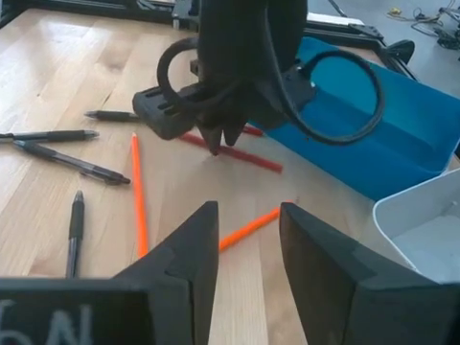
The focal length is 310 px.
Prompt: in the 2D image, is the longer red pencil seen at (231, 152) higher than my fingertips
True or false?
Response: True.

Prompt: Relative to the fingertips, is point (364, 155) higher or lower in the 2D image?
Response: Point (364, 155) is higher in the 2D image.

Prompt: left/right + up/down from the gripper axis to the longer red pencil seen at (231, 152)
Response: Move the gripper 8 millimetres right and 55 millimetres down.

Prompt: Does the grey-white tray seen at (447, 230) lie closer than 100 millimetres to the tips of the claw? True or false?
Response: False.

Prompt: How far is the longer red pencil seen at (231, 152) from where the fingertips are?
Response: I estimate 267 millimetres.

